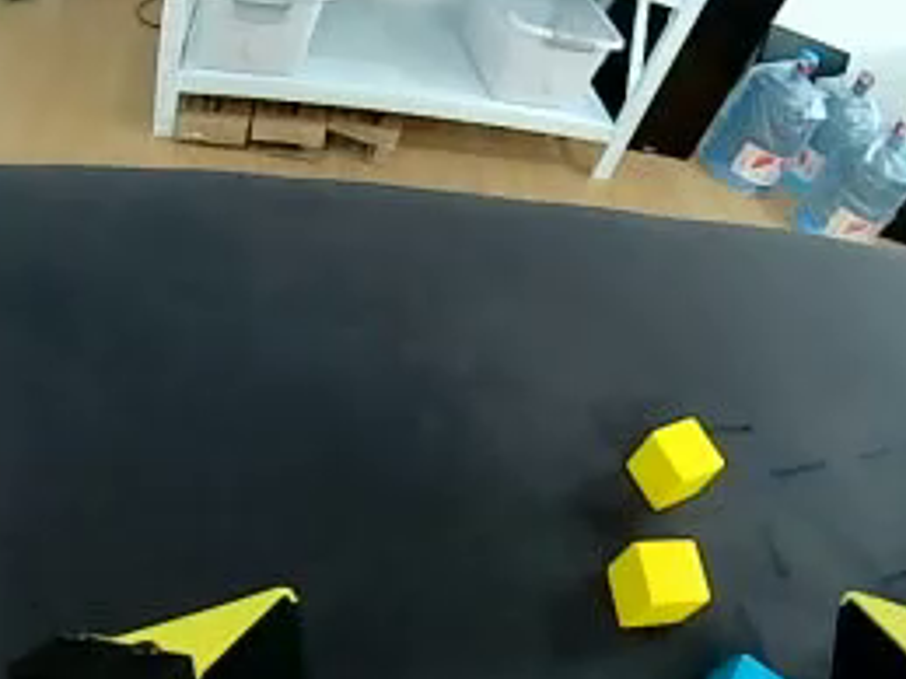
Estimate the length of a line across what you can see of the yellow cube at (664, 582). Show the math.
Real size ≈ 4.1 cm
Edges: (610, 582), (704, 582)
Size in pixels = 704 - 610 = 94 px
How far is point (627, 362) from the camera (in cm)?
41.9
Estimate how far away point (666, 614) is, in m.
0.300
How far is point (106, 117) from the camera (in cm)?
133.6
